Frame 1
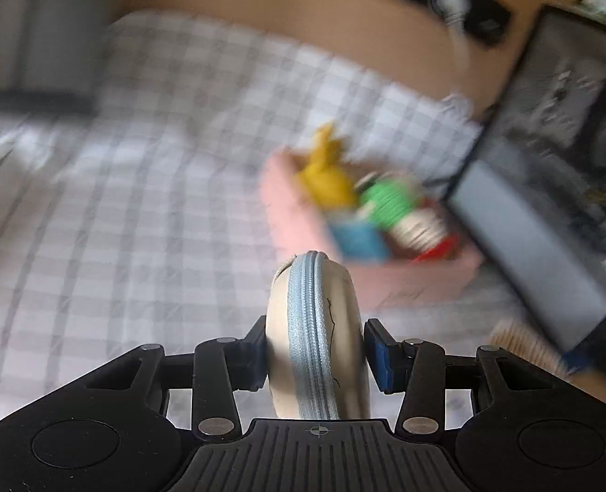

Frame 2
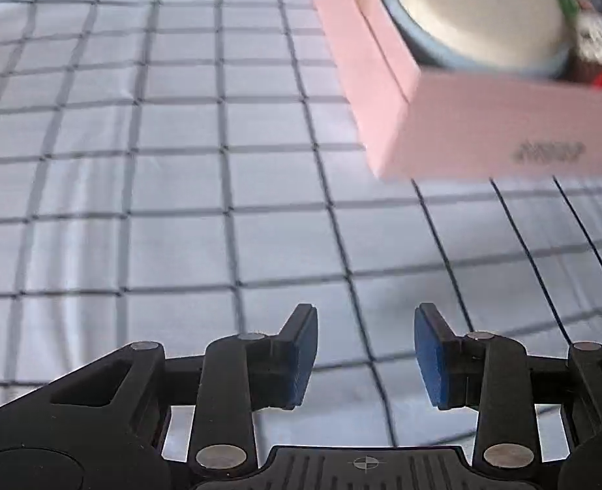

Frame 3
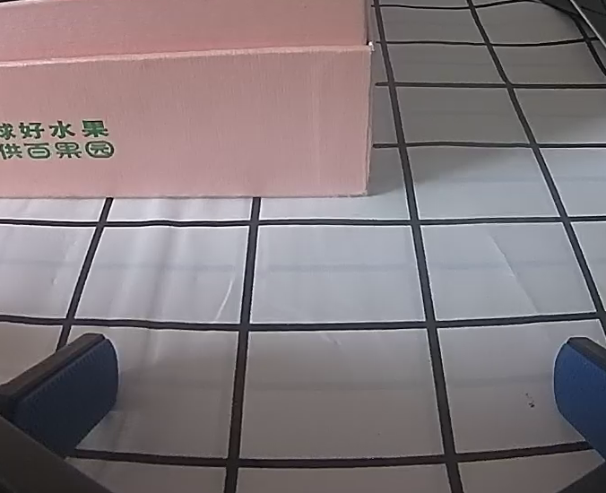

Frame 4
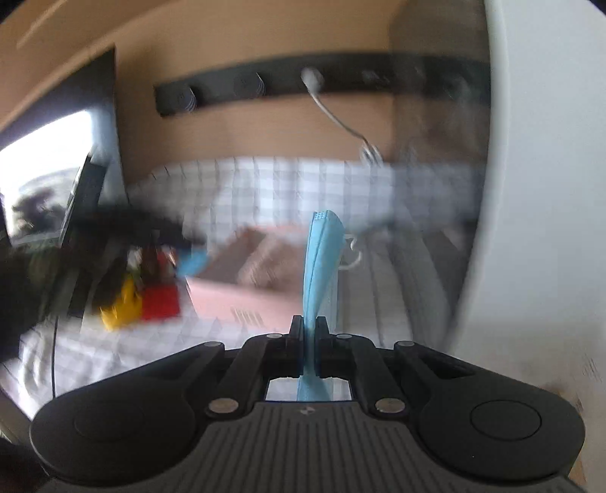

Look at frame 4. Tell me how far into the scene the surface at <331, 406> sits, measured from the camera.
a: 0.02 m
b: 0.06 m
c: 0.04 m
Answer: b
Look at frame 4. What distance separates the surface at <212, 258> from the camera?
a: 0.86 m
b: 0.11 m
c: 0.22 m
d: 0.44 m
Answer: d
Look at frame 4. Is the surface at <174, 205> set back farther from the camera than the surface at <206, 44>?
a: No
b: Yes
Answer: b
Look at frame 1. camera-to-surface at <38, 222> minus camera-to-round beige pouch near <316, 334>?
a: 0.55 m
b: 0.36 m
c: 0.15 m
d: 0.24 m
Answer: c
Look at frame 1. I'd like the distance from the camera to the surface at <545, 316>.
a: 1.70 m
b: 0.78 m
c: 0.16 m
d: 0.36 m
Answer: d
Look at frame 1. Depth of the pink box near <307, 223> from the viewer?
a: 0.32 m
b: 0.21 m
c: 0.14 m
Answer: a
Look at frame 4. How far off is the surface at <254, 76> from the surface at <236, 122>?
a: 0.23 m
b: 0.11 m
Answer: b
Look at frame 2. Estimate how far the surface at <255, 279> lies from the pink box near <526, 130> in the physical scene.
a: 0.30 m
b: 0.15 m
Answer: b
